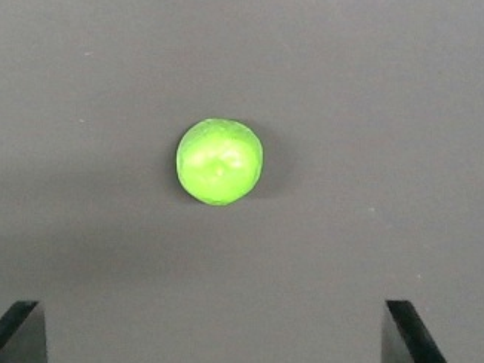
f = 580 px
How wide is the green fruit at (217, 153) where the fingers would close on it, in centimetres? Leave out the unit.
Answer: 7.3
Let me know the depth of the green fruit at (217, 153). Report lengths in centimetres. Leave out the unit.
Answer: 47.9
